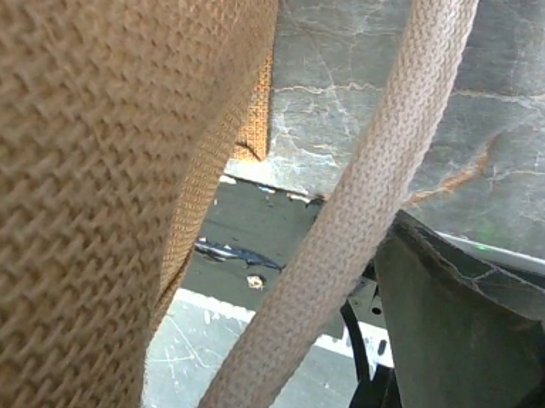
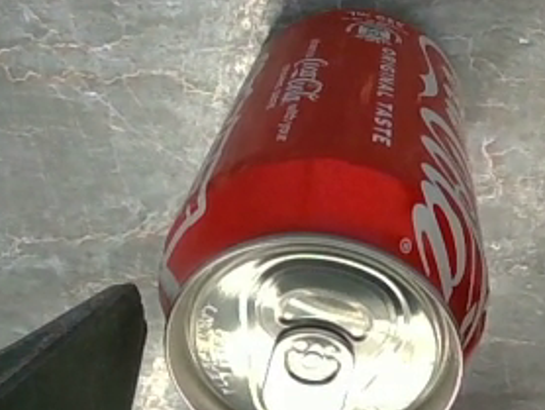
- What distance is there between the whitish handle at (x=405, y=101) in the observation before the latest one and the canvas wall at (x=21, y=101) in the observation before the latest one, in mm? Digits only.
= 78
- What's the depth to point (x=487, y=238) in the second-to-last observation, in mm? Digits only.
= 304
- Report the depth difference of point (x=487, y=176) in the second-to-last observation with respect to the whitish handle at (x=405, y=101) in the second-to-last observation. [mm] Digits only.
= 166
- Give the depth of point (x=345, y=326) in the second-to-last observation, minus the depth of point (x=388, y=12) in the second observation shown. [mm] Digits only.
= 161
